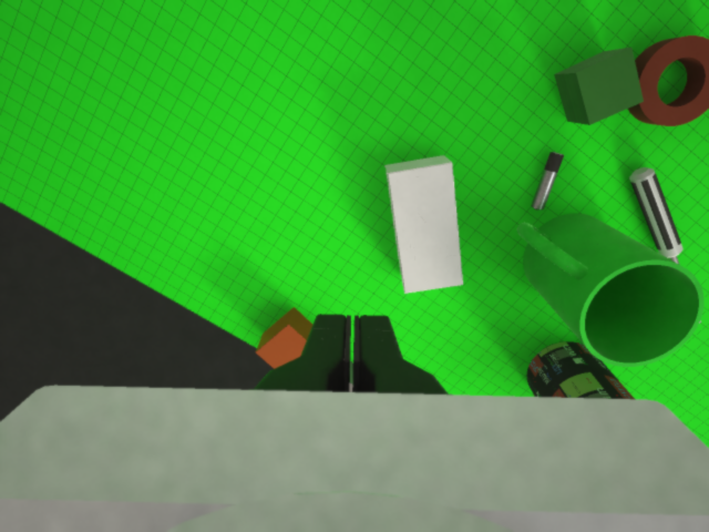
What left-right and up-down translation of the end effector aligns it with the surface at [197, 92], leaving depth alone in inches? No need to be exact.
5 inches left; 3 inches up
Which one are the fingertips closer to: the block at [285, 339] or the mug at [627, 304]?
The block
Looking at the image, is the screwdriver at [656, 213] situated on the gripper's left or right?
Right
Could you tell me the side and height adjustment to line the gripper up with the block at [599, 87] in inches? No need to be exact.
6 inches right; 3 inches up
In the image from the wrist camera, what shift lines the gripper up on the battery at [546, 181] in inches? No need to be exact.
6 inches right; 0 inches up
